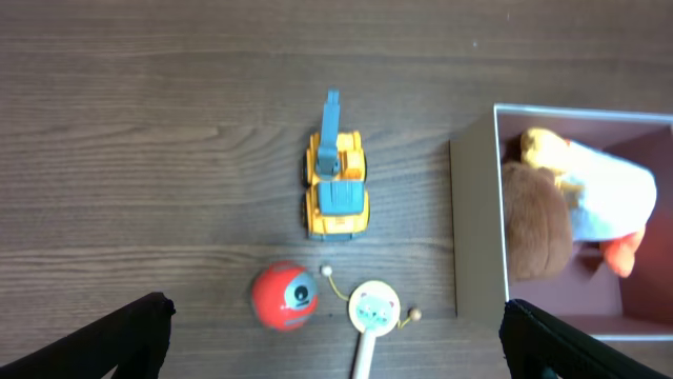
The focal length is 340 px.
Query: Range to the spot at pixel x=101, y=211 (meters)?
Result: approx. 0.33 m
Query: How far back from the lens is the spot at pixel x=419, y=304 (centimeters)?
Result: approx. 35 cm
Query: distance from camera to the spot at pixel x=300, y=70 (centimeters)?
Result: approx. 38 cm
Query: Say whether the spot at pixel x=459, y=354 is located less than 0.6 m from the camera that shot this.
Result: yes
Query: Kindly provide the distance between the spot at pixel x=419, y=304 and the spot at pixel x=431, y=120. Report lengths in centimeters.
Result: approx. 20 cm
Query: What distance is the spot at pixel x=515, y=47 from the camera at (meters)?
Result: approx. 0.42 m
